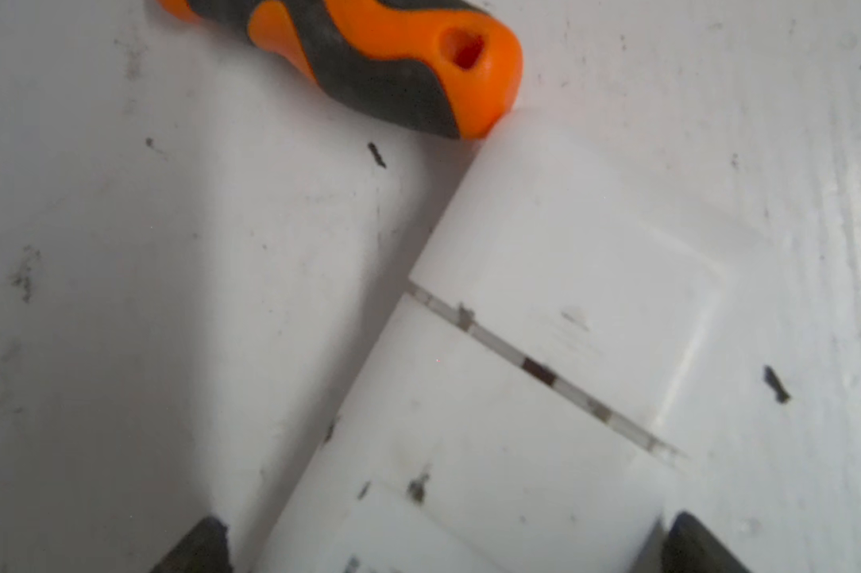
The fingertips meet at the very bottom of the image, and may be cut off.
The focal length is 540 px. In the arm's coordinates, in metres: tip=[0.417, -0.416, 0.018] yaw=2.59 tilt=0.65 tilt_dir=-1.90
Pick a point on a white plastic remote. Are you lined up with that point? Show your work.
White plastic remote: pixel (508, 398)
Going straight down, the gripper lands at: (439, 543)
Error right in the picture ≈ 0.013 m
Error up in the picture ≈ 0.025 m
Picture right, in the arm's axes = (cos(yaw), sin(yaw)) = (cos(2.59), sin(2.59)) = (-0.852, 0.524)
Picture up, in the arm's axes = (-sin(yaw), cos(yaw)) = (-0.524, -0.852)
Move = error right × picture right + error up × picture up = 0.013 × (-0.852, 0.524) + 0.025 × (-0.524, -0.852) = (-0.024, -0.014) m
Target = tip + move = (0.417, -0.416) + (-0.024, -0.014) = (0.393, -0.430) m
Distance to move = √((-0.024)² + (-0.014)²) = 0.028 m
Lined up (within 0.02 m)? 0.028 ≥ 0.02, so no
